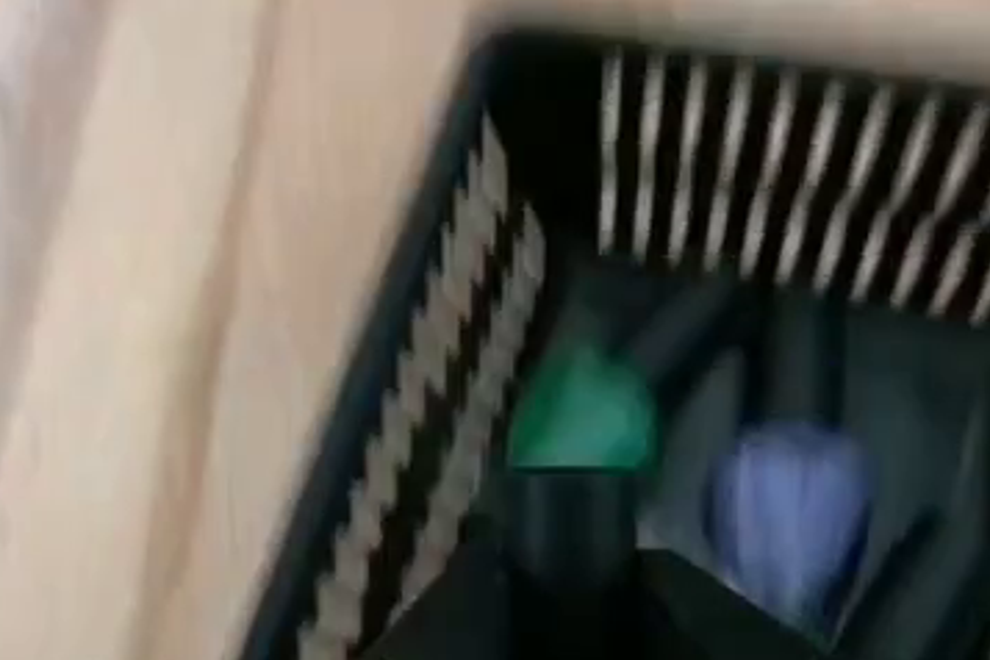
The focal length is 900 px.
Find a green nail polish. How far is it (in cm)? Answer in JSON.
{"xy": [583, 420], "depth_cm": 16.3}
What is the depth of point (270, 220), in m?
0.20
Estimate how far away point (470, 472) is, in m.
0.16
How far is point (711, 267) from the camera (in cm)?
17.2
